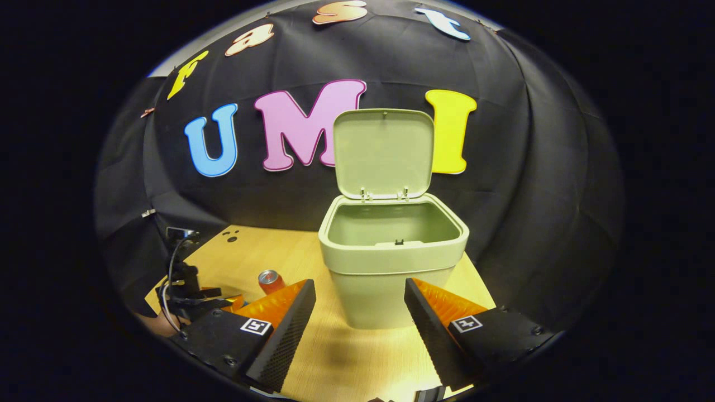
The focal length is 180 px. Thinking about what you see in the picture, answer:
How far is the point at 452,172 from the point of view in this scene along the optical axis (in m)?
0.497

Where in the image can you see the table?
(335, 352)

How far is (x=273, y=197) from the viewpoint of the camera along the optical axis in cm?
62.8

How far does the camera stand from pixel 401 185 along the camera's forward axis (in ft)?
1.108

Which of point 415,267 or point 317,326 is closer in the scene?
point 415,267

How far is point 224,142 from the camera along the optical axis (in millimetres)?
471

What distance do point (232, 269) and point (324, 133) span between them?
613 mm

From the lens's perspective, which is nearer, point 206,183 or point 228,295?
point 228,295

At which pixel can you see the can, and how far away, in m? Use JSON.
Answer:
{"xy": [271, 281], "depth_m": 0.326}

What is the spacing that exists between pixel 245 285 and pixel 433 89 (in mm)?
862

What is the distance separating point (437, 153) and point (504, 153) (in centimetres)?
26.8

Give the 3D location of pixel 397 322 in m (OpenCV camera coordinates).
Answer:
(0.078, 0.255, 0.272)

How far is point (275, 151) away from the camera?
510 mm

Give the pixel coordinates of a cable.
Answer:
(163,301)

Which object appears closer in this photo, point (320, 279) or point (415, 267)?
point (415, 267)

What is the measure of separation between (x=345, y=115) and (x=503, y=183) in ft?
1.950

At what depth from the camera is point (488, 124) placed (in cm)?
38.5

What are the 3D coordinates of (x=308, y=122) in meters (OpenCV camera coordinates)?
(-0.142, -0.278, 0.454)

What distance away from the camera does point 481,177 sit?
19.33 inches

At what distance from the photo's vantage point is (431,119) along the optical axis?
26.7 cm

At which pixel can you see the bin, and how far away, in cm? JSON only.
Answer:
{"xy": [390, 263], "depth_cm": 18.3}
